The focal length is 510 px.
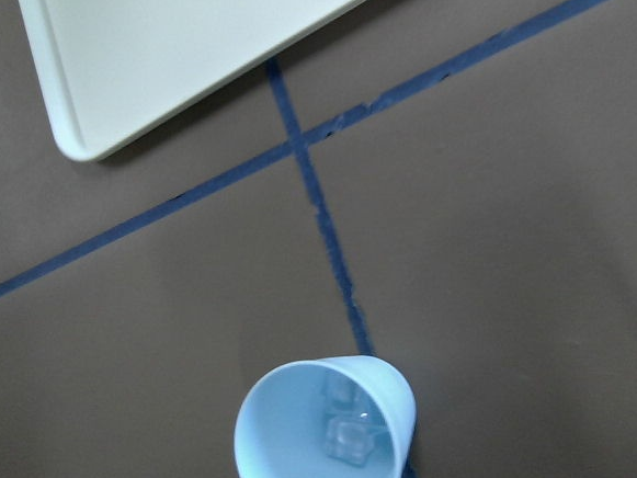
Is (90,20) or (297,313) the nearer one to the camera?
(297,313)

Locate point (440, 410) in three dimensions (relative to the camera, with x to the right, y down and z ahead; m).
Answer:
(0.067, 0.095, 0.279)

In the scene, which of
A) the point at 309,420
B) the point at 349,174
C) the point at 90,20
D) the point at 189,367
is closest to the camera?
the point at 309,420

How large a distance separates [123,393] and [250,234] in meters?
0.15

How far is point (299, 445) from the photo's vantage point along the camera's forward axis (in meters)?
0.26

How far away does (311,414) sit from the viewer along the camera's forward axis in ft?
0.91

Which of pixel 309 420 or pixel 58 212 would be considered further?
pixel 58 212

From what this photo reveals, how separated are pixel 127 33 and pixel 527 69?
0.28 m

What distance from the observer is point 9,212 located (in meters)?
0.41

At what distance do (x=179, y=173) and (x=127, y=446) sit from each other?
193mm

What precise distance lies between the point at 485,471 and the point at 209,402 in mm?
172

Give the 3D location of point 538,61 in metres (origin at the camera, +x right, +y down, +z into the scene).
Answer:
(0.119, -0.096, 0.271)

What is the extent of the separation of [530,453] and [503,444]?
13 mm

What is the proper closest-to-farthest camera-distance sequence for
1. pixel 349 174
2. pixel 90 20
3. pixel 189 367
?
pixel 349 174 < pixel 189 367 < pixel 90 20

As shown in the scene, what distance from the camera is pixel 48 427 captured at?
38.3 cm

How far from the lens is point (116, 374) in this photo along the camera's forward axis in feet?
1.19

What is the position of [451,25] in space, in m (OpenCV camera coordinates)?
(0.076, -0.123, 0.289)

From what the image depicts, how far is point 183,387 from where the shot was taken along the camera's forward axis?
34.1 centimetres

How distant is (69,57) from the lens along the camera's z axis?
0.39 metres

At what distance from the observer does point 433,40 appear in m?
0.29

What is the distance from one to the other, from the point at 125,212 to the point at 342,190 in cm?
16.5

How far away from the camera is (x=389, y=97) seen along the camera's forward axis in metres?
0.30

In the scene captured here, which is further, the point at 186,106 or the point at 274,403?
the point at 186,106
